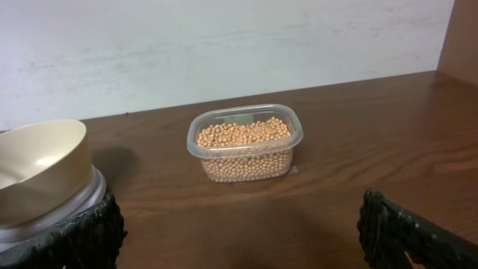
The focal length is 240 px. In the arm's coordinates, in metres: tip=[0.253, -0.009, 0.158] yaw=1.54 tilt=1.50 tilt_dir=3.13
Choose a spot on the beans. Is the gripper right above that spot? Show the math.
Beans: pixel (242, 134)
Going straight down, the gripper lands: below the picture
Error right in the picture ≈ -0.009 m
Error up in the picture ≈ 0.253 m
Picture right, in the arm's axes = (cos(yaw), sin(yaw)) = (cos(1.54), sin(1.54)) = (0.031, 1.000)
Picture up, in the arm's axes = (-sin(yaw), cos(yaw)) = (-1.000, 0.031)
Move = error right × picture right + error up × picture up = -0.009 × (0.031, 1.000) + 0.253 × (-1.000, 0.031) = (-0.253, -0.001) m
New position = tip + move = (0.253, -0.009) + (-0.253, -0.001) = (0.000, -0.010) m
Length of the move = √((-0.253)² + (-0.001)²) = 0.253 m
Lined up (within 0.02 m)? 0.253 ≥ 0.02, so no
